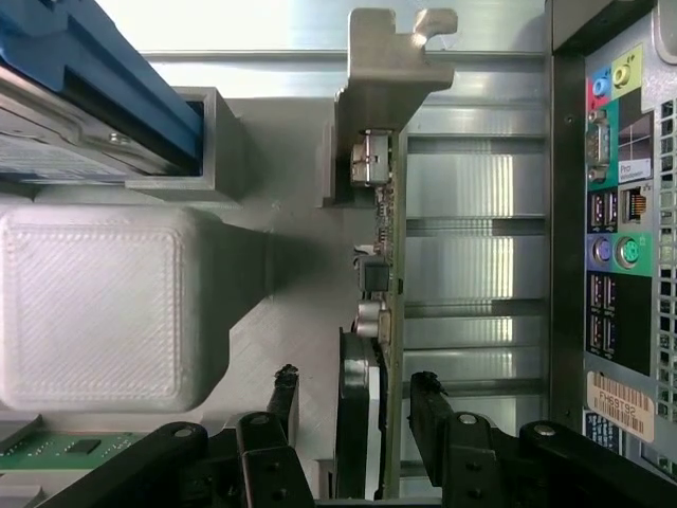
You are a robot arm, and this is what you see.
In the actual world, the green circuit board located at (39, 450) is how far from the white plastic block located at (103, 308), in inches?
6.9 inches
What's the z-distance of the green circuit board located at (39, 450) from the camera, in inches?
6.9 inches
